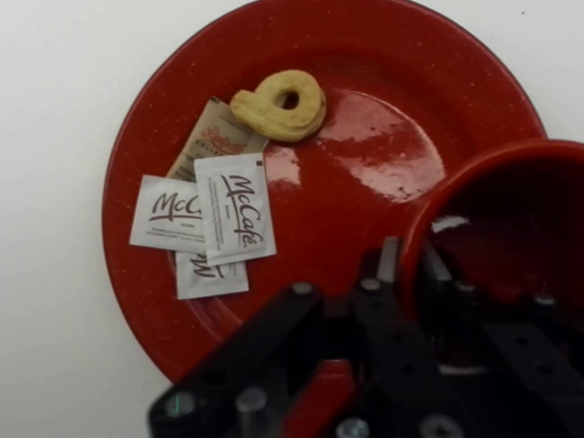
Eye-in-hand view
Q: Does point (99, 132) lie beyond 100 mm of the camera? Write 1 for yes and 0 for no.
A: 1
Q: Does point (51, 179) lie beyond 100 mm of the camera? Write 1 for yes and 0 for no.
A: 1
Q: Does the red dish at (139, 157) lie beyond 110 mm of the camera? Write 1 for yes and 0 for no.
A: 1
Q: Does point (247, 273) lie beyond 200 mm of the camera? Write 1 for yes and 0 for no.
A: 1
Q: Does point (418, 172) lie beyond 100 mm of the camera? Write 1 for yes and 0 for no.
A: 1
Q: Does point (445, 116) lie beyond 550 mm of the camera? Write 1 for yes and 0 for no.
A: 0
Q: Estimate how far from the lens point (361, 86) is. Give it in millimetres.
A: 270 mm.
